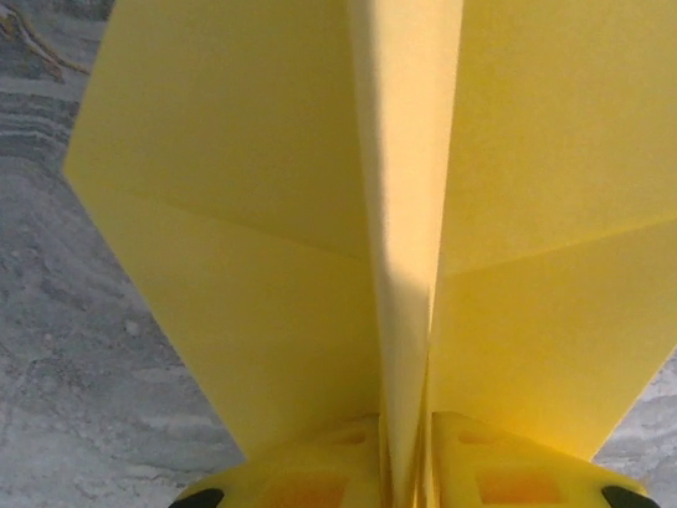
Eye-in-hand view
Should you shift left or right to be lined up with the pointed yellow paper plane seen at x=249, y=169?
Left.

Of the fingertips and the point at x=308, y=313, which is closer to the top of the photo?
The point at x=308, y=313.

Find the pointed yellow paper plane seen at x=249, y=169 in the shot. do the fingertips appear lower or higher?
Lower.

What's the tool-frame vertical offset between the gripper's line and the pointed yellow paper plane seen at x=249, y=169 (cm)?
Up: 5.3 centimeters.

